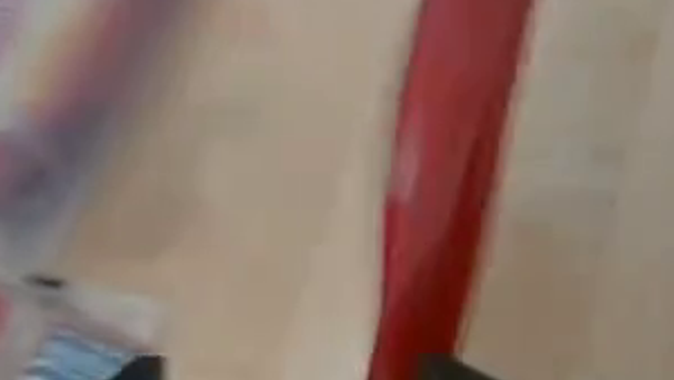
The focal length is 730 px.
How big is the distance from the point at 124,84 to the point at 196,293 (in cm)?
11.1

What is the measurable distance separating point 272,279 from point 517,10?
0.573ft

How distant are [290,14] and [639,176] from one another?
6.27 inches

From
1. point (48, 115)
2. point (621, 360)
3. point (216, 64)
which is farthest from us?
point (216, 64)

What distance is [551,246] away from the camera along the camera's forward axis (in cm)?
25.7

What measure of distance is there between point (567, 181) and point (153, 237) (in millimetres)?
157

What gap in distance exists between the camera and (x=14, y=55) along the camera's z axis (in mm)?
317

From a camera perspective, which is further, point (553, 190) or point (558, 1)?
point (558, 1)

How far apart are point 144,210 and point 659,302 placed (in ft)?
0.631

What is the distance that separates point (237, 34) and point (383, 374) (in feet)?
0.805

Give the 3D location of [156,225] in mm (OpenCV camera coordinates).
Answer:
(-75, 15, 295)

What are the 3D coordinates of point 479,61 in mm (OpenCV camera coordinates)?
(20, -19, 114)

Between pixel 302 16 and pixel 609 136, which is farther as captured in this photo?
pixel 302 16

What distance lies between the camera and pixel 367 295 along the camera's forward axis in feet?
0.859

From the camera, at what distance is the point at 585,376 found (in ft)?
0.770

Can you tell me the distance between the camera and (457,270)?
118 millimetres

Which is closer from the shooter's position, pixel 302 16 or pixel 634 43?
pixel 634 43

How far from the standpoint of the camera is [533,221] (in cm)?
26.3

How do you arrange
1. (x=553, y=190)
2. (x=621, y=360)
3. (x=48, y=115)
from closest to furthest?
(x=621, y=360)
(x=553, y=190)
(x=48, y=115)

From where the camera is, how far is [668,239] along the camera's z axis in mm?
251

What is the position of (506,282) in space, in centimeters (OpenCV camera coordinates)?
(5.6, 3.2, 25.4)

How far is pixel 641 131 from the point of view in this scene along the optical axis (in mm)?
271

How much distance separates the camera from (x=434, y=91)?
11.4cm
